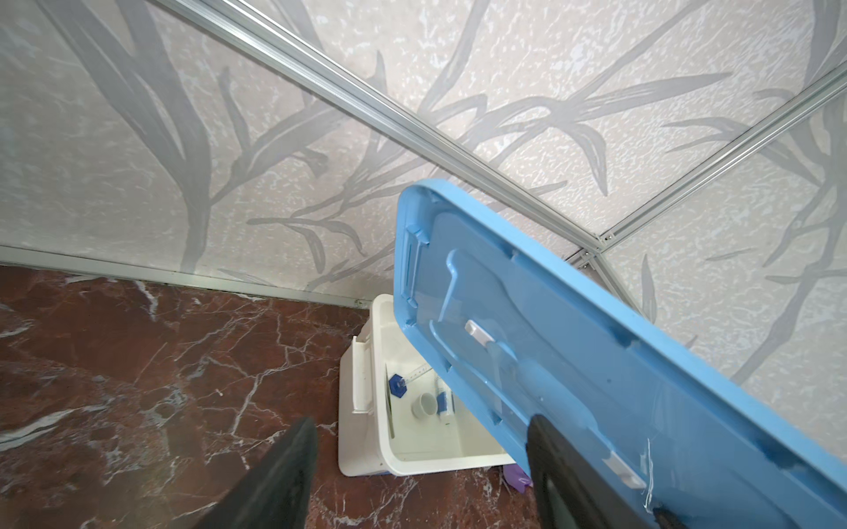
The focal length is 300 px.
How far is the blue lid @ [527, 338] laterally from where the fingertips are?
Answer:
right: 79 mm
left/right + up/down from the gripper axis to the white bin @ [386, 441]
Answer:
left: 39 mm, down: 249 mm
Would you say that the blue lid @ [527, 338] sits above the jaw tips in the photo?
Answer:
yes
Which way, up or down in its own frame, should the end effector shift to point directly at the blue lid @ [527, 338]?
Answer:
down
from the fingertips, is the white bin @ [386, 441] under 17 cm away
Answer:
no
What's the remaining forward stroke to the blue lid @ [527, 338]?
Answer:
approximately 108 mm
